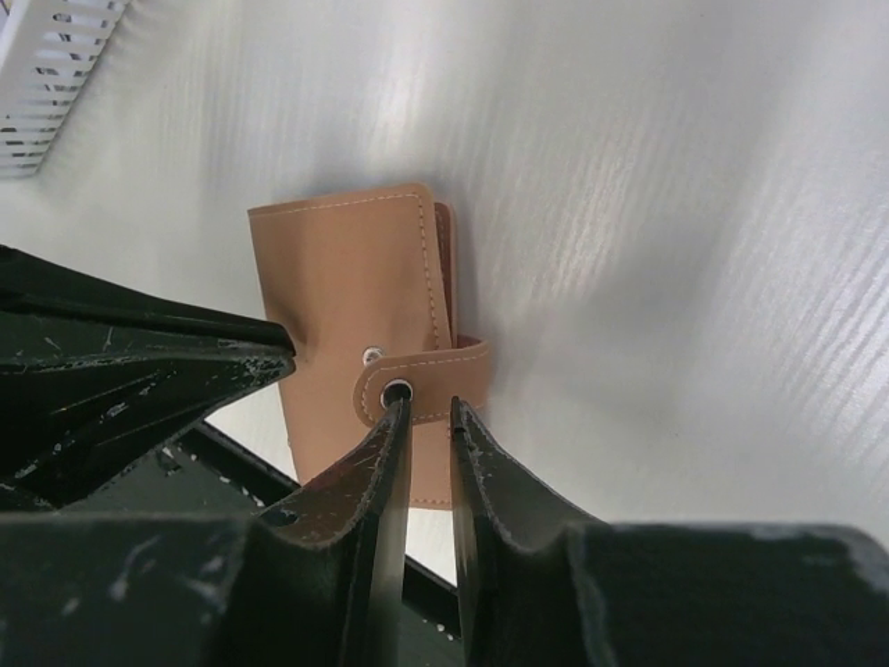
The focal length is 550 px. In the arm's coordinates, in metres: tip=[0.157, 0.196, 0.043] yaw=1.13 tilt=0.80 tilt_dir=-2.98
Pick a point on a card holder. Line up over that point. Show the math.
Card holder: pixel (354, 278)
Where the gripper would land: (465, 390)
Error right in the picture ≈ -0.036 m
Error up in the picture ≈ 0.032 m
Picture right, in the arm's axes = (cos(yaw), sin(yaw)) = (cos(1.13), sin(1.13)) = (0.427, 0.904)
Picture up, in the arm's axes = (-sin(yaw), cos(yaw)) = (-0.904, 0.427)
Move = error right × picture right + error up × picture up = -0.036 × (0.427, 0.904) + 0.032 × (-0.904, 0.427) = (-0.044, -0.019) m
Goal = tip + move = (0.157, 0.196) + (-0.044, -0.019) = (0.113, 0.177) m
Distance to move = √((-0.044)² + (-0.019)²) = 0.048 m
Already lined up (within 0.02 m)? 0.048 ≥ 0.02, so no
